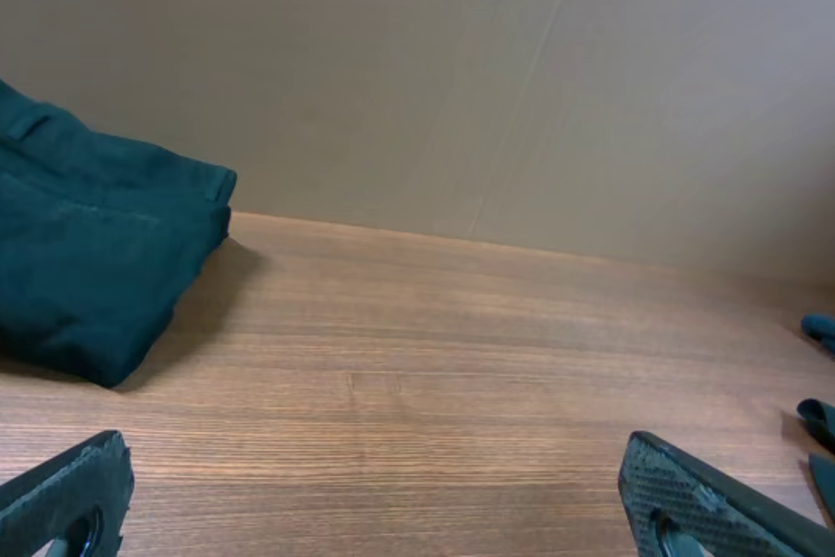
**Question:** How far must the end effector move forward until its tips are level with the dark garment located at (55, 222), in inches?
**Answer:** Approx. 10.4 in

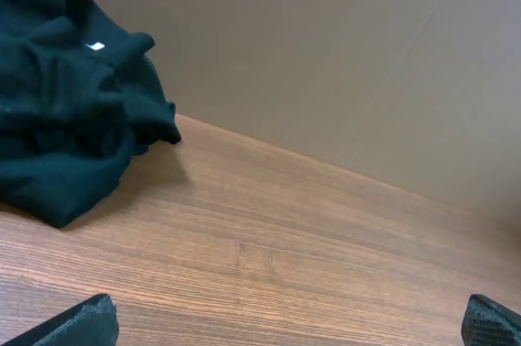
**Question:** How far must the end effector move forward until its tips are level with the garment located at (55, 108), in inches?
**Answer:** Approx. 8.8 in

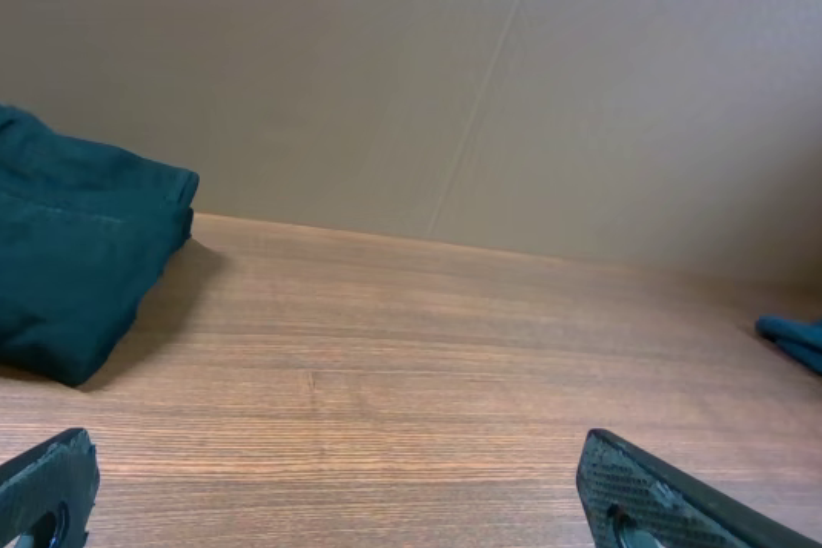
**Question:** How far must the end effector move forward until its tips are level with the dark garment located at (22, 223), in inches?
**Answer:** Approx. 10.5 in

